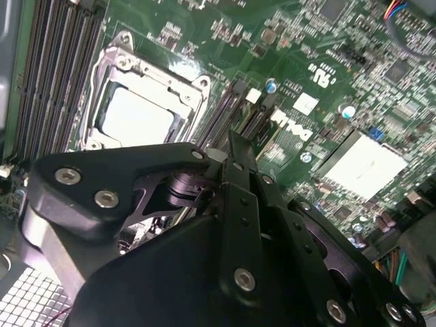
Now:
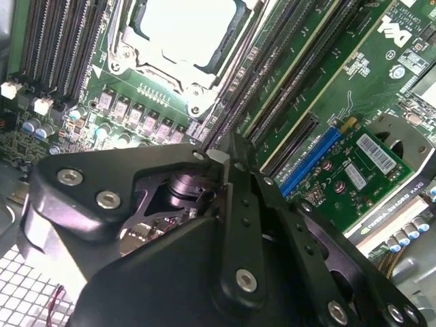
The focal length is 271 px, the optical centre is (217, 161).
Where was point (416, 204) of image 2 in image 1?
hidden
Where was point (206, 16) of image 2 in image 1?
[152, 122]
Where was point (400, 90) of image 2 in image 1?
[311, 169]
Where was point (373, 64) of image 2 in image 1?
[287, 151]
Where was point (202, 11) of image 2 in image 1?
[148, 119]
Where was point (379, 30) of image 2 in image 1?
[287, 129]
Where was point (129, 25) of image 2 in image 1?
[94, 126]
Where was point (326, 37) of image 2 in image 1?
[246, 134]
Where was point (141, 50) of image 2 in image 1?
[105, 142]
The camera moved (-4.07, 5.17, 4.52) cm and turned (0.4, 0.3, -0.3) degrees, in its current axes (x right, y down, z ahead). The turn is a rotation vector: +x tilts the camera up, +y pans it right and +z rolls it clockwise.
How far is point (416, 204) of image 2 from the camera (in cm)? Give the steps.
In image 1: hidden, so can't triangulate
Depth by eye ≈ 18.8 cm
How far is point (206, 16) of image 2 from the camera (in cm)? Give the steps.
In image 1: (152, 122)
Lens distortion: small
Without the rotation = (152, 122) rotated by (-0.4, -0.3, 0.3) degrees = (151, 124)
Disparity in y = 124 - 16 = 108 px
Pixels from centre = 124 - 161 = -37 px
Depth = (focal length · move down - pixels from centre · move ahead) / disparity = (271 · 5.17 - (-37) · 4.52) / 108 = (1401.07 - (-167.24)) / 108 = 1568.31 / 108 = 14.5 cm
